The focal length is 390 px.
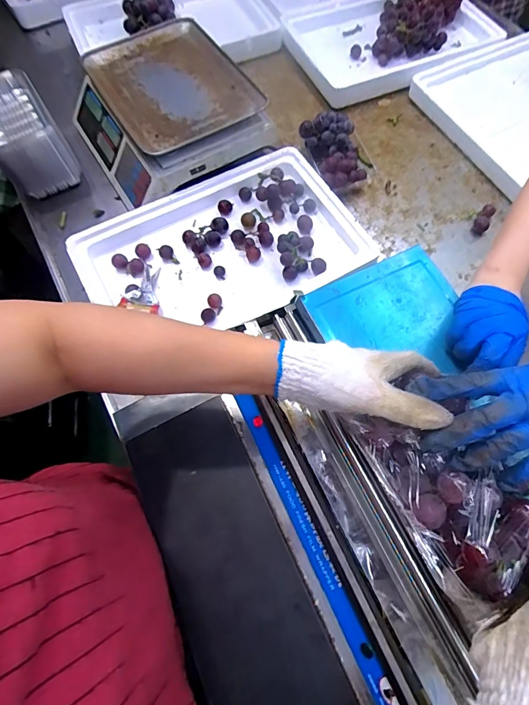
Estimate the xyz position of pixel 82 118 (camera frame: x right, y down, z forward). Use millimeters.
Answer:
(-385, -505, 903)

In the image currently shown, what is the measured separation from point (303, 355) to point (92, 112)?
0.841 metres

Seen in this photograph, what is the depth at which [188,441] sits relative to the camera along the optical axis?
1.528 ft

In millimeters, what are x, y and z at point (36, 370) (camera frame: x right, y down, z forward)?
(-166, 14, 307)

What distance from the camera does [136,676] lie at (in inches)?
10.31

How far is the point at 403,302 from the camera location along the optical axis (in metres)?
0.445

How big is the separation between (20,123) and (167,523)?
77.8 centimetres

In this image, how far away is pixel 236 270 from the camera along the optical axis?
695 mm

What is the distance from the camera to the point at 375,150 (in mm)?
800

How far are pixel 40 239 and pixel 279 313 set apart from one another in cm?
59.7

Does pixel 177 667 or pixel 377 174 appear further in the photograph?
pixel 377 174

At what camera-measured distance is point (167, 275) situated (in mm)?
702

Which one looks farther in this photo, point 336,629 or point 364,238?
point 364,238

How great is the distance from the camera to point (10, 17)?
4.118 feet

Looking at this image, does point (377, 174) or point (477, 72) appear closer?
point (377, 174)

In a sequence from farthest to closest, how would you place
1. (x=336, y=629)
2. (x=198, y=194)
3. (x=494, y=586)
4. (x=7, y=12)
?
(x=7, y=12) → (x=198, y=194) → (x=336, y=629) → (x=494, y=586)

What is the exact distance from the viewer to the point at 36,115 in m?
0.796

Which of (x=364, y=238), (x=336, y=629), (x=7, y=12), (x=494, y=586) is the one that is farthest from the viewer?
(x=7, y=12)

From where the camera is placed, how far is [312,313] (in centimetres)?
45.9

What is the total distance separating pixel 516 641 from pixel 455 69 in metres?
1.126

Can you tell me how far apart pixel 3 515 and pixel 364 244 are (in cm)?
59.1

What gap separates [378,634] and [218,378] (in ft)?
0.832

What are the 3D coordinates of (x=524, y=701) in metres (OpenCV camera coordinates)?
(0.153, 0.206, 0.206)
